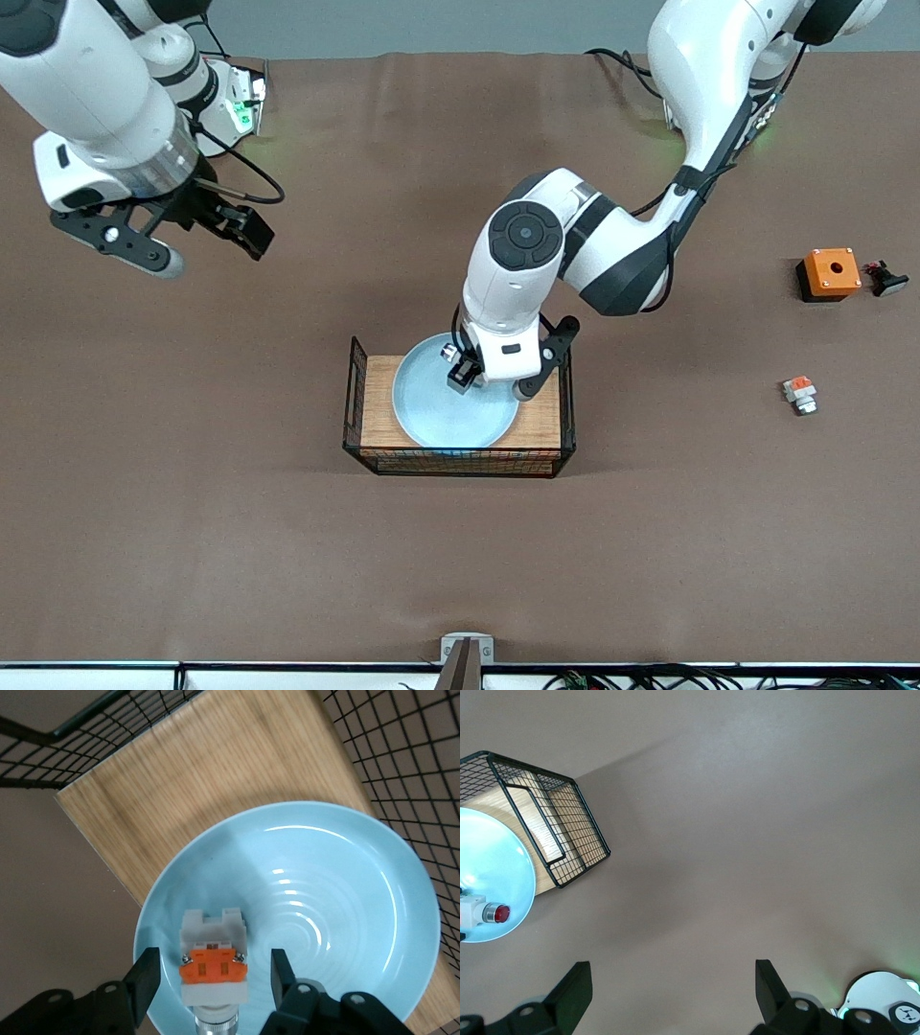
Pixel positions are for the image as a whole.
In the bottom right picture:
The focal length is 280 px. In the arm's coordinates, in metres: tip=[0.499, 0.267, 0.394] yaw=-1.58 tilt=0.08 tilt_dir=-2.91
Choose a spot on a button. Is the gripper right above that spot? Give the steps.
Button: at (478, 914)
Going straight down, the gripper lands at: (680, 855)
Offset right in the picture ~ -0.271 m
Offset up in the picture ~ -0.045 m
Picture right, in the arm's axes = (cos(yaw), sin(yaw)) = (cos(-1.58), sin(-1.58)) = (-0.009, -1.000)
Picture up, in the arm's axes = (-sin(yaw), cos(yaw)) = (1.000, -0.009)
Move = offset right * picture right + offset up * picture up = -0.271 * (-0.009, -1.000) + (-0.045) * (1.000, -0.009) = (-0.043, 0.271) m
Goal = tip + move = (0.499, 0.267) + (-0.043, 0.271) = (0.456, 0.538) m
Distance to move = sqrt((-0.043)**2 + 0.271**2) = 0.274 m
Lined up (within 0.02 m)? 0.274 >= 0.02, so no
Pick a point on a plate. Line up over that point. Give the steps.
Plate: at (489, 870)
Going straight down, the gripper lands at: (680, 855)
Offset right in the picture ~ -0.260 m
Offset up in the picture ~ 0.011 m, after correcting for the viewing angle (in raw pixels, the point is below the landing spot)
Picture right, in the arm's axes = (cos(yaw), sin(yaw)) = (cos(-1.58), sin(-1.58)) = (-0.009, -1.000)
Picture up, in the arm's axes = (-sin(yaw), cos(yaw)) = (1.000, -0.009)
Move = offset right * picture right + offset up * picture up = -0.260 * (-0.009, -1.000) + 0.011 * (1.000, -0.009) = (0.013, 0.260) m
Goal = tip + move = (0.499, 0.267) + (0.013, 0.260) = (0.512, 0.527) m
Distance to move = sqrt(0.013**2 + 0.260**2) = 0.260 m
Lined up before the move (within 0.02 m)? 0.260 >= 0.02, so no
